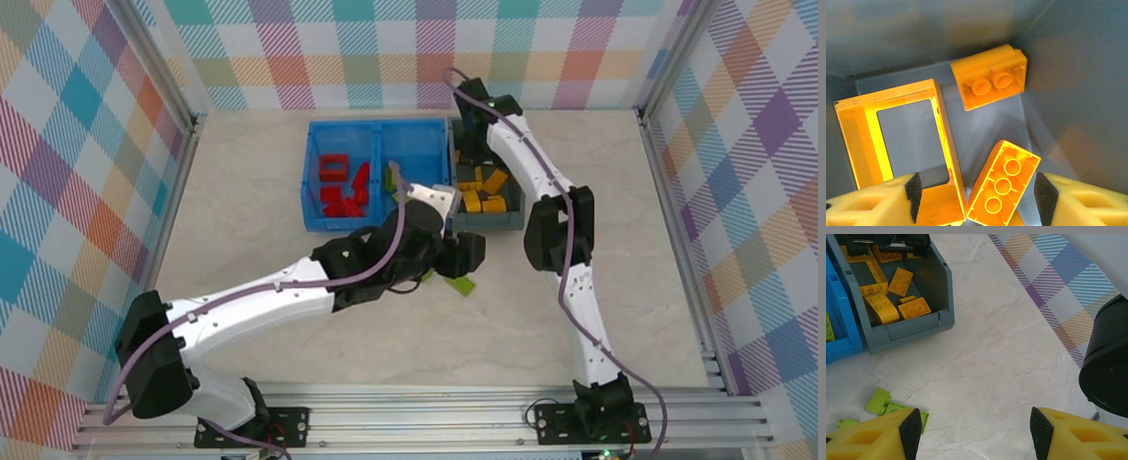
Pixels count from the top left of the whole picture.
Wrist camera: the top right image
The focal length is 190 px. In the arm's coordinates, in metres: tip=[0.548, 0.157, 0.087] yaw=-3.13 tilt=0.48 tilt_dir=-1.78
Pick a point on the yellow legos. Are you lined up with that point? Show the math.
Yellow legos: at (988, 78)
Spot straight below the gripper: (969, 156)
Offset right in the picture ≈ 0.013 m
Offset up in the picture ≈ 0.060 m
Picture right, in the arm's axes = (cos(yaw), sin(yaw)) = (cos(-3.13), sin(-3.13)) = (-1.000, -0.012)
Picture up, in the arm's axes = (-sin(yaw), cos(yaw)) = (0.012, -1.000)
Move = offset right × picture right + offset up × picture up = 0.013 × (-1.000, -0.012) + 0.060 × (0.012, -1.000) = (-0.012, -0.060) m
Target = tip + move = (0.548, 0.157) + (-0.012, -0.060) = (0.536, 0.097) m
Distance to move = √((-0.012)² + (-0.060)²) = 0.061 m
Lined up (within 0.02 m)? 0.061 ≥ 0.02, so no
